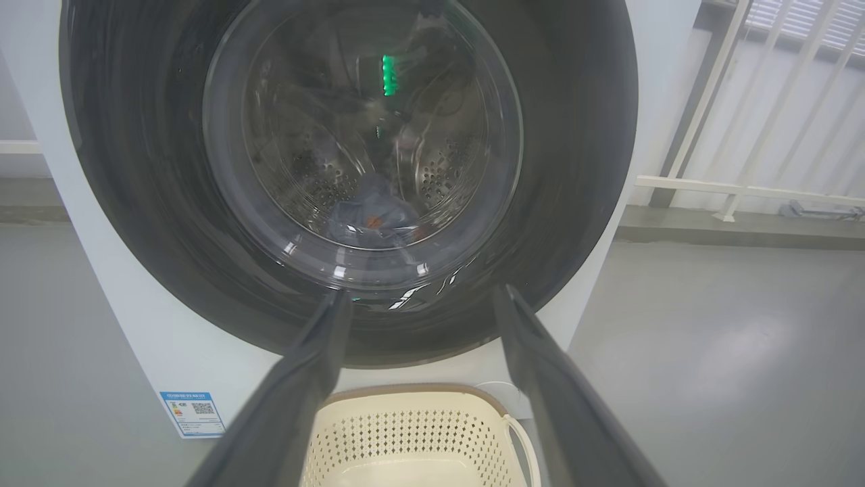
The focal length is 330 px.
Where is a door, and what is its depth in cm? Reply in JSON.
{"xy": [575, 203], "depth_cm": 32.9}
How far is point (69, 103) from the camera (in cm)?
21.9
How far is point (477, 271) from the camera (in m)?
0.400
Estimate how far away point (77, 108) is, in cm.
22.4
